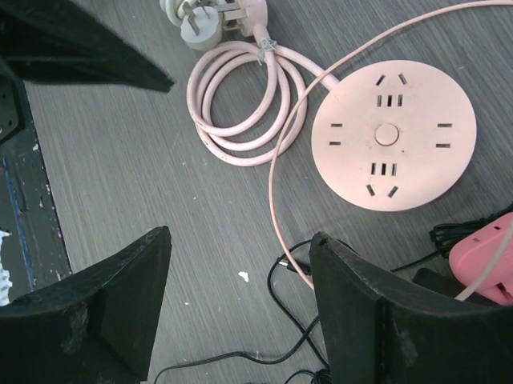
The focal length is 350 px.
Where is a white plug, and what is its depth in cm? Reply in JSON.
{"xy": [201, 23], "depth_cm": 27.2}
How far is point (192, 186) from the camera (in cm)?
31.7
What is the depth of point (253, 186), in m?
0.292
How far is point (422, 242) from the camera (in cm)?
23.7
